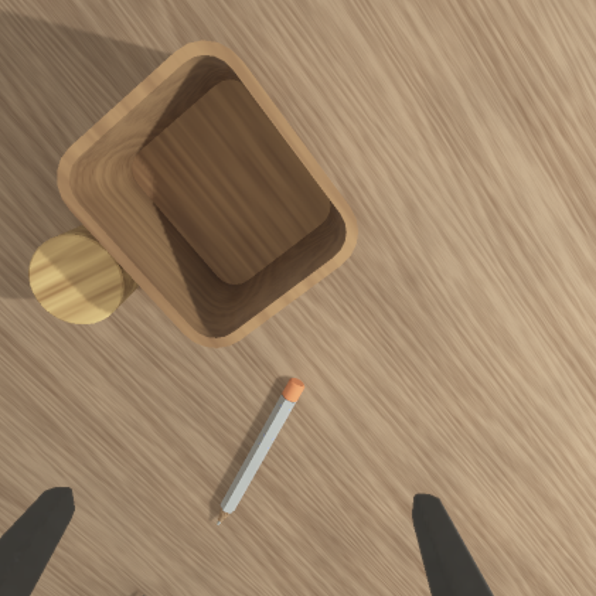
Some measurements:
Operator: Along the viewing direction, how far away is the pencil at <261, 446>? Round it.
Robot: around 31 cm
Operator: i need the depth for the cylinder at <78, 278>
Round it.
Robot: around 24 cm
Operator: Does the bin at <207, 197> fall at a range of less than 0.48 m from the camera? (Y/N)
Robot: Y
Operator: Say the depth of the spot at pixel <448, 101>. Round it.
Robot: around 26 cm
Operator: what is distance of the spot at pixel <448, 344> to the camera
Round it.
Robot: around 30 cm
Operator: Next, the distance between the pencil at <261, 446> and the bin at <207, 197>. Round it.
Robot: around 16 cm
